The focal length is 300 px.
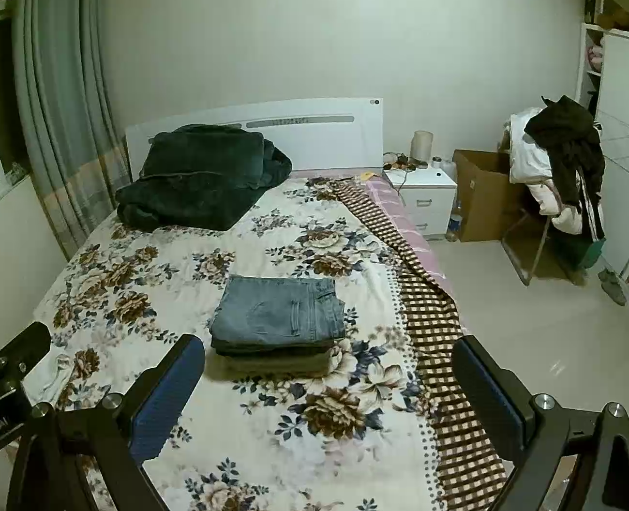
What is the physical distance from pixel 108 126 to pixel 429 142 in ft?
8.205

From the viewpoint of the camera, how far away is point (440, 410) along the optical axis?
700mm

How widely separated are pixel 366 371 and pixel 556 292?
185.5cm

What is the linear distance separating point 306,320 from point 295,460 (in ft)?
1.258

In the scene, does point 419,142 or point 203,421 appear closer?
point 203,421

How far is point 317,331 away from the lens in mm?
731

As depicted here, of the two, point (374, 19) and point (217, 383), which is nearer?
point (217, 383)

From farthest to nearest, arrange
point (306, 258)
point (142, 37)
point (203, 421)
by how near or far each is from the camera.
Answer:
point (142, 37)
point (306, 258)
point (203, 421)

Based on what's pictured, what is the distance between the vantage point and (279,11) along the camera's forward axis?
4.871 ft

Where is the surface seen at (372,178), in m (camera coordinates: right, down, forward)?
(0.390, -0.519, 1.937)

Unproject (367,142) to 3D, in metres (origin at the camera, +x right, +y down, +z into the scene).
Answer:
(0.385, -0.825, 2.047)

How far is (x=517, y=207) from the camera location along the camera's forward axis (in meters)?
1.943

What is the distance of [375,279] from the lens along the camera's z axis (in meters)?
1.135

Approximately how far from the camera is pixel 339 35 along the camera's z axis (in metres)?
1.601

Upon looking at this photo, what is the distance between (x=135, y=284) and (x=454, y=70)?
2419 mm

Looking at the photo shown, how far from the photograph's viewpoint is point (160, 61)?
5.287 ft

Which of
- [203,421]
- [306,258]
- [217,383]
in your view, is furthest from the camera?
[306,258]

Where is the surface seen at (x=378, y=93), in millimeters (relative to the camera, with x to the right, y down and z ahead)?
(444, -1154, 1871)

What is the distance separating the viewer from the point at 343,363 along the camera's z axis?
855 millimetres

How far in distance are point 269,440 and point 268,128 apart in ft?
6.209

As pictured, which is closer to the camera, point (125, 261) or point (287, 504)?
point (287, 504)

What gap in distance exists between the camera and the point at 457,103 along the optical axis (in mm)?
1881

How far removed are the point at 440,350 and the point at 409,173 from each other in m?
1.540
